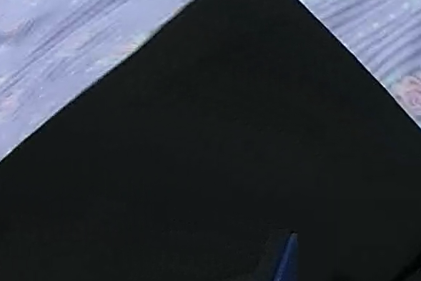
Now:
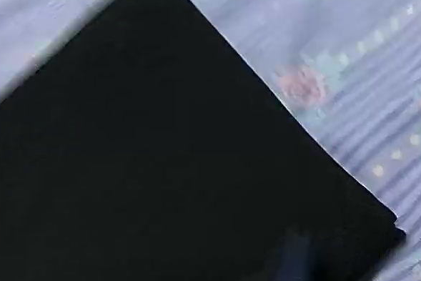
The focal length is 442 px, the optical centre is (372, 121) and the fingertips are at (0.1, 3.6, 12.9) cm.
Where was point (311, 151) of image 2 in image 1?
out of view
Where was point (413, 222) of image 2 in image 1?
out of view
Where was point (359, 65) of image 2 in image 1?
out of view
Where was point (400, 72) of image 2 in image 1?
out of view
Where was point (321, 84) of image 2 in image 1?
out of view
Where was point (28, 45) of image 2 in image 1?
[127, 39]
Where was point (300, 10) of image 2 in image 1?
[416, 21]
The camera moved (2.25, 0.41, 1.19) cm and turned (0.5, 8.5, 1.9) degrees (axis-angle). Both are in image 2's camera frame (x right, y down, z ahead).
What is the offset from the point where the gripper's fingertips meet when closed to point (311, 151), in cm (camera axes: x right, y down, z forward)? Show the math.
Match in image 1: out of view, so can't triangulate
Estimated depth ≈ 16.0 cm
Right of the camera = (x − centre x) × depth / focal length = (311 − 372) × 16.0 / 442 = -2.2 cm
Down from the camera = (y − centre y) × depth / focal length = (151 − 121) × 16.0 / 442 = 1.1 cm
From the fingertips = (right, down, depth) − fingertips = (-2.2, 1.1, 16.0) − (0.1, 3.6, 12.9) = (-2.3, -2.5, 3.1) cm
Is that point where the fingertips would close? no
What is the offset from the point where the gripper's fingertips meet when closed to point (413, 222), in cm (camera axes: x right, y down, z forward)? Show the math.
Match in image 1: out of view, so can't triangulate
Estimated depth ≈ 14.5 cm
Right of the camera = (x − centre x) × depth / focal length = (413 − 372) × 14.5 / 442 = 1.3 cm
Down from the camera = (y − centre y) × depth / focal length = (222 − 121) × 14.5 / 442 = 3.3 cm
From the fingertips = (right, down, depth) − fingertips = (1.3, 3.3, 14.5) − (0.1, 3.6, 12.9) = (1.2, -0.3, 1.6) cm
Is that point where the fingertips would close? no
